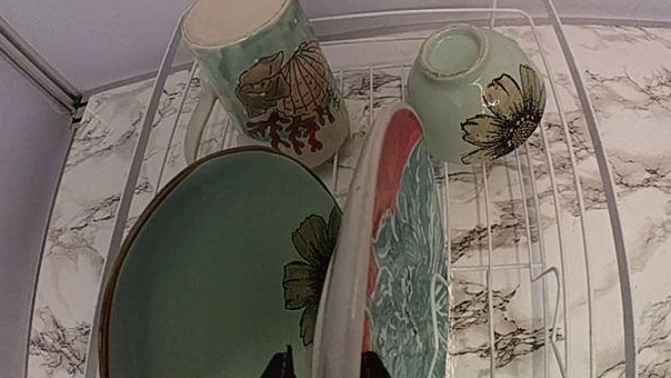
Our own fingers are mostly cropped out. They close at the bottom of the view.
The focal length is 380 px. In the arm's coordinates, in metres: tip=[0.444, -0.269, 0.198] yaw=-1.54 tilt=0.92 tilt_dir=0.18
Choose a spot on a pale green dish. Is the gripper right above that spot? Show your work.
Pale green dish: pixel (216, 285)
Where the gripper would land: (378, 356)
Gap right in the image ≈ -0.062 m
Gap up in the image ≈ 0.035 m
Image right, in the arm's axes = (cos(yaw), sin(yaw)) = (cos(-1.54), sin(-1.54)) = (0.031, -1.000)
Image up, in the arm's axes = (-sin(yaw), cos(yaw)) = (1.000, 0.031)
Move = gap right × image right + gap up × image up = -0.062 × (0.031, -1.000) + 0.035 × (1.000, 0.031) = (0.033, 0.063) m
New position = tip + move = (0.444, -0.269) + (0.033, 0.063) = (0.477, -0.206) m
Distance to move = √(0.033² + 0.063²) = 0.071 m
Lined up (within 0.02 m)? 0.071 ≥ 0.02, so no
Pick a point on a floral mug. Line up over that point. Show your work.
Floral mug: pixel (247, 32)
Where the gripper would land: (378, 356)
Gap right in the image ≈ -0.046 m
Gap up in the image ≈ 0.164 m
Image right, in the arm's axes = (cos(yaw), sin(yaw)) = (cos(-1.54), sin(-1.54)) = (0.031, -1.000)
Image up, in the arm's axes = (-sin(yaw), cos(yaw)) = (1.000, 0.031)
Move = gap right × image right + gap up × image up = -0.046 × (0.031, -1.000) + 0.164 × (1.000, 0.031) = (0.163, 0.051) m
New position = tip + move = (0.444, -0.269) + (0.163, 0.051) = (0.607, -0.218) m
Distance to move = √(0.163² + 0.051²) = 0.171 m
Lined up before moving (within 0.02 m)? 0.171 ≥ 0.02, so no
